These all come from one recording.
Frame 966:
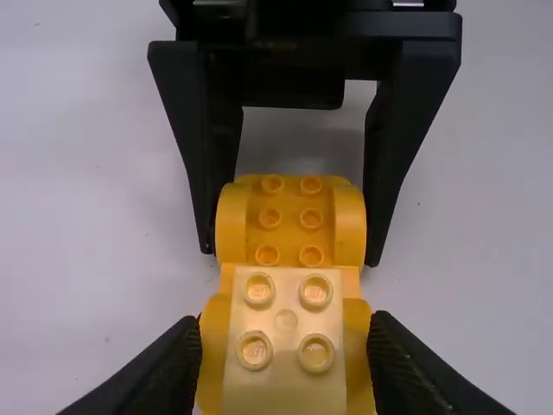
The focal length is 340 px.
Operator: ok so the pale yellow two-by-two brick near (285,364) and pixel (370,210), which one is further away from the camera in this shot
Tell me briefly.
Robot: Farther: pixel (370,210)
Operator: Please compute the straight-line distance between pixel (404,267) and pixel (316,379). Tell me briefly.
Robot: 2.9 inches or so.
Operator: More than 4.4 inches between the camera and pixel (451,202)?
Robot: yes
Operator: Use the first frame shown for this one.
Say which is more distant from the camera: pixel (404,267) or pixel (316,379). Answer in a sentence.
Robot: My answer is pixel (404,267).
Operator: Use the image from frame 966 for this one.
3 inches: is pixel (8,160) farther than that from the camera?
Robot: yes
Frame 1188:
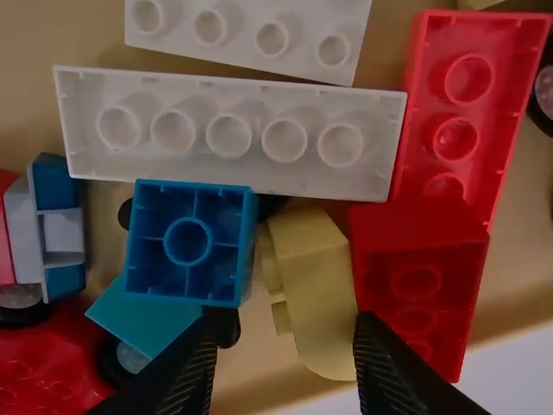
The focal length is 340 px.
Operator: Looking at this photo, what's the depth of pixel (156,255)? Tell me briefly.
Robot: Looks like 3.7 inches.
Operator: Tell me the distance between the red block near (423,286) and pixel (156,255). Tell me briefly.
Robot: Looks like 2.8 inches.
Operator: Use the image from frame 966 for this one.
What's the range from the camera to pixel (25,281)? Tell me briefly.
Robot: Estimated at 5.7 inches.
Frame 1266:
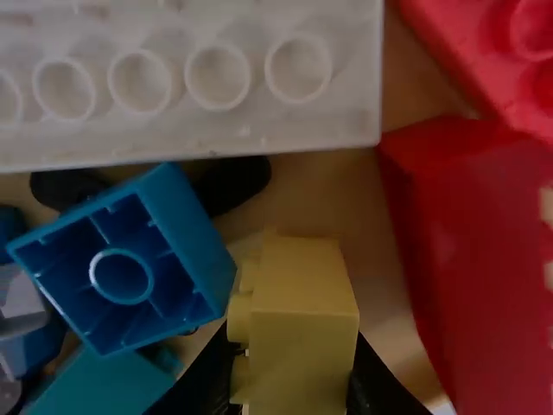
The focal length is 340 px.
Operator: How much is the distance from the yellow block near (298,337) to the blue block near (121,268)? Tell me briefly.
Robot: Roughly 1.6 inches in a straight line.
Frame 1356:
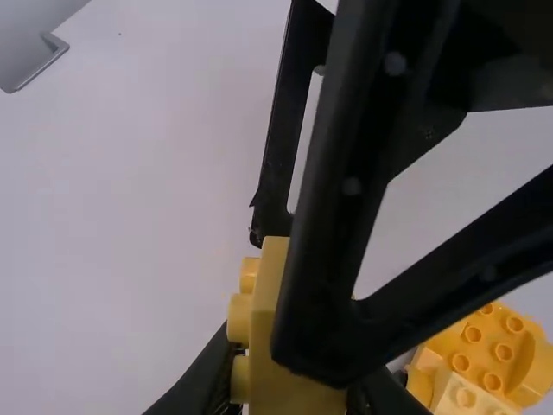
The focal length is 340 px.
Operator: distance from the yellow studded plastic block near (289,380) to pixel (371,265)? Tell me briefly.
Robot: Around 6.4 inches, point to point.
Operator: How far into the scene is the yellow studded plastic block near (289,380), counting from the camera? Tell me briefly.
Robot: 2.4 inches.
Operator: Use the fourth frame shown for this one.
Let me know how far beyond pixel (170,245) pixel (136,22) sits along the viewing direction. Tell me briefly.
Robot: 3.2 inches behind.
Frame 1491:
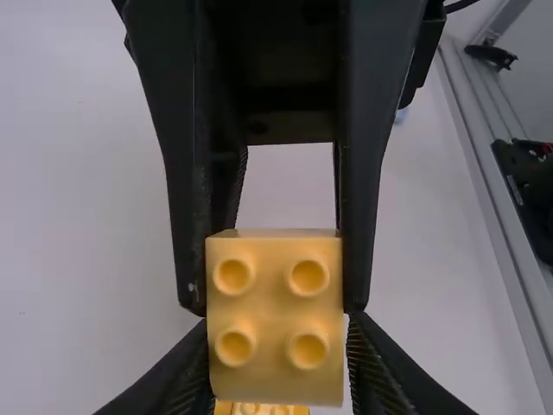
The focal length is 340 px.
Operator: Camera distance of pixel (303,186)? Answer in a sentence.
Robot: That's 13.4 inches.
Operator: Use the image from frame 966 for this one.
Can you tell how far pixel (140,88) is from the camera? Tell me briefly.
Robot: About 8.2 inches.
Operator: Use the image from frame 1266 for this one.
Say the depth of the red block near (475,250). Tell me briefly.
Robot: About 2.4 inches.
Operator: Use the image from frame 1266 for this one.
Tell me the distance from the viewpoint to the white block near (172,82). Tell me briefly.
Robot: Roughly 2.6 inches from the viewpoint.
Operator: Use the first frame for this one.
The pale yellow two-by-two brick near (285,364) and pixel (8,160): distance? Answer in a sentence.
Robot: It's about 7.4 inches.
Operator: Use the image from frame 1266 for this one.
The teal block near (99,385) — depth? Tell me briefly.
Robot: Roughly 3.6 inches.
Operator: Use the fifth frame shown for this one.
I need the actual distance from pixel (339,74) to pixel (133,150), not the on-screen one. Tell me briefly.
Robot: About 10.2 inches apart.
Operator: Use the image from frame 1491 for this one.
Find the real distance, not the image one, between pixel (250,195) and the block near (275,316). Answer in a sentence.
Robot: I get 9.4 inches.
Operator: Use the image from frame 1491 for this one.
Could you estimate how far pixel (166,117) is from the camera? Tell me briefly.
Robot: 3.1 inches.
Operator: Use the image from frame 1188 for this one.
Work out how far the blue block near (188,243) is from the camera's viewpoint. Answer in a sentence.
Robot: That's 3.6 inches.
